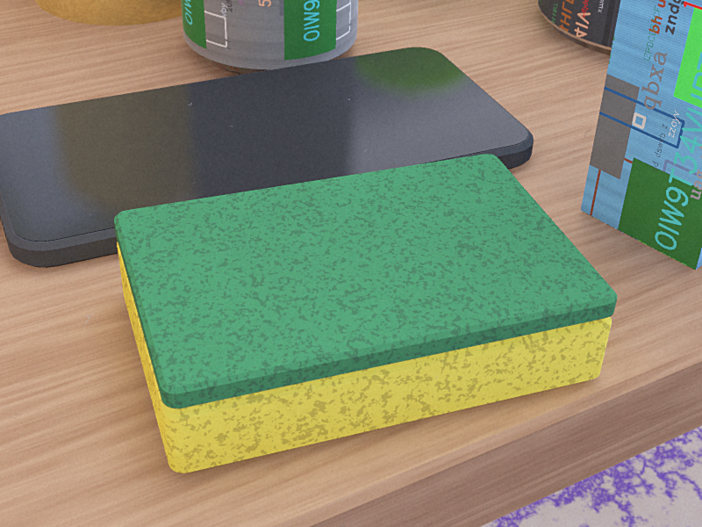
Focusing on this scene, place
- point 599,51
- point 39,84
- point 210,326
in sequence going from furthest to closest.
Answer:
point 599,51
point 39,84
point 210,326

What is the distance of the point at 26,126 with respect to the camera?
313mm

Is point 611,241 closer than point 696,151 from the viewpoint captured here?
No

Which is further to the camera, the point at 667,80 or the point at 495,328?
the point at 667,80

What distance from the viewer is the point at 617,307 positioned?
0.866ft

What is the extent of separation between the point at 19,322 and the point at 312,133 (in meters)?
0.108

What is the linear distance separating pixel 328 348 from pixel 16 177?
12.7cm

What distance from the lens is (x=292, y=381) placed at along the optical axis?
0.682 ft

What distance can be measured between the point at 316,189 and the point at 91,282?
0.063m

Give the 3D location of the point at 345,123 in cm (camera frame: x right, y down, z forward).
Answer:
(-0.2, -4.3, 32.1)

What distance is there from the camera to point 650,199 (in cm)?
27.9

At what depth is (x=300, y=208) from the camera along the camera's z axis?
251 millimetres

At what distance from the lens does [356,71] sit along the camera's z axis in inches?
13.78

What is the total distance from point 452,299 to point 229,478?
6.1cm

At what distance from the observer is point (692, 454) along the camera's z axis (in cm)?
116.6

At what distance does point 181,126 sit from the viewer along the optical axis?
1.038 ft

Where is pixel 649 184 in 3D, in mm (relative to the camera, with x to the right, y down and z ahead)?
(80, -21, 277)

